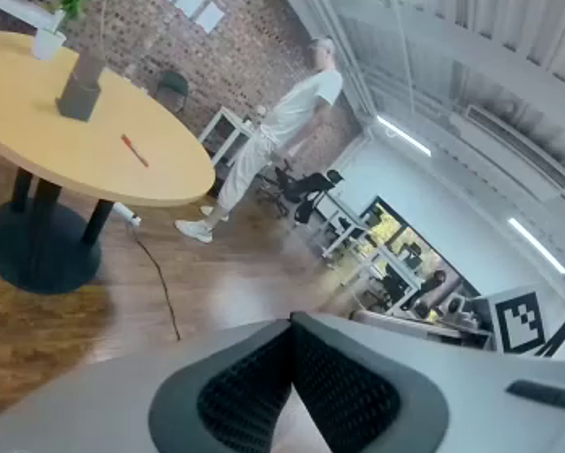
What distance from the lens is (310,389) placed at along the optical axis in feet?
0.311

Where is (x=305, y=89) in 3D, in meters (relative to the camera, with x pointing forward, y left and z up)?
(1.540, -0.156, 0.953)

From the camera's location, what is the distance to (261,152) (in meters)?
1.681

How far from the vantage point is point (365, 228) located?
4089 mm

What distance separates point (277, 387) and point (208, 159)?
0.995 m

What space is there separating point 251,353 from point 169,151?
0.825 metres

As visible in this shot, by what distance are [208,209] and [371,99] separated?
11.345ft

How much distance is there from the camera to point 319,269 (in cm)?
319.3

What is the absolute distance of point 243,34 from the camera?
7.708 ft

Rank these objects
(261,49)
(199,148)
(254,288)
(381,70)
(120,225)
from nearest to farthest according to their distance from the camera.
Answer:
1. (199,148)
2. (120,225)
3. (254,288)
4. (261,49)
5. (381,70)

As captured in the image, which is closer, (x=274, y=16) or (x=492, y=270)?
(x=274, y=16)

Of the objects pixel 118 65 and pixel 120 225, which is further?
pixel 118 65

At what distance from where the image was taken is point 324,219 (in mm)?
4656

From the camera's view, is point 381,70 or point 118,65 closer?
point 118,65

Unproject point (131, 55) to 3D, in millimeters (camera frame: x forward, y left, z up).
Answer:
(1864, 1517, 1657)

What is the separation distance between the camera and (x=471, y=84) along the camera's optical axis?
2.049 meters

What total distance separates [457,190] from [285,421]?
4704 mm

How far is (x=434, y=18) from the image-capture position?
159.5 cm

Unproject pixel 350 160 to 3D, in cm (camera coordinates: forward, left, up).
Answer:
(515.4, -150.8, 144.2)

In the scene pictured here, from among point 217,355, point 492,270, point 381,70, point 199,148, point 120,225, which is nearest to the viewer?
point 217,355

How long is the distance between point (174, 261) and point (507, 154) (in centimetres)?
344.5

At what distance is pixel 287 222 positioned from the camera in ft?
12.126

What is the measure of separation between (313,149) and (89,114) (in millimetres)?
4498
